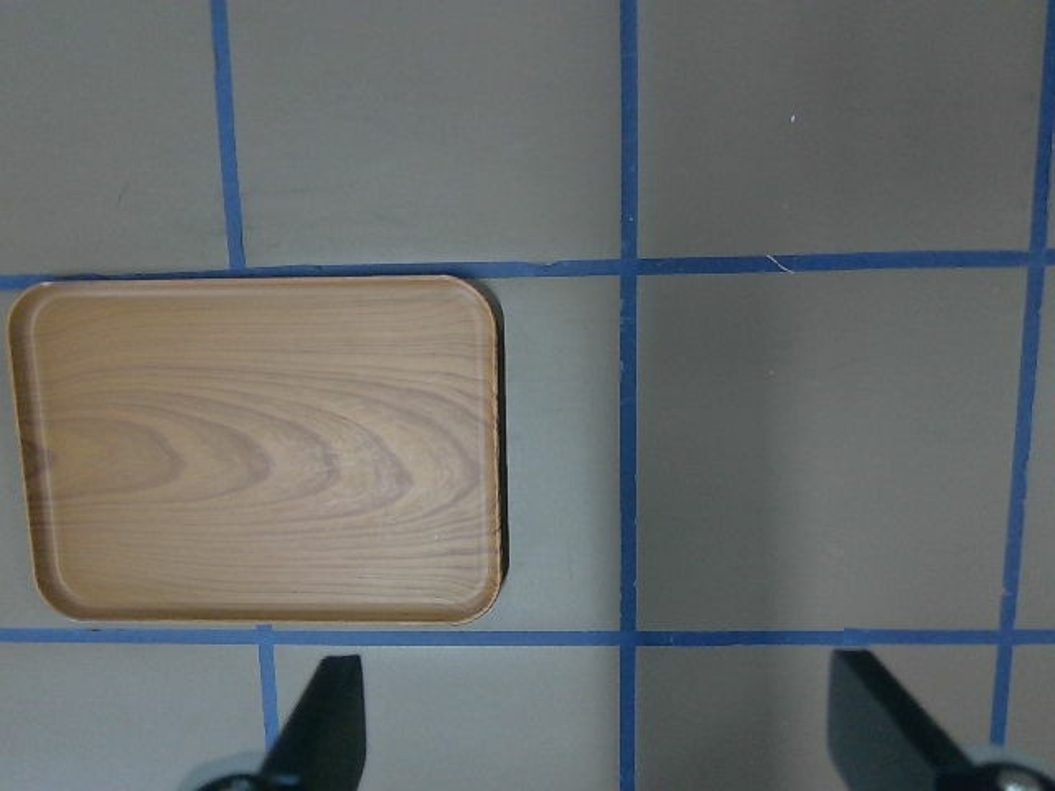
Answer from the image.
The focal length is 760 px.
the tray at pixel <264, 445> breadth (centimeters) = 31.1
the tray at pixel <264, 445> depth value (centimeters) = 49.1
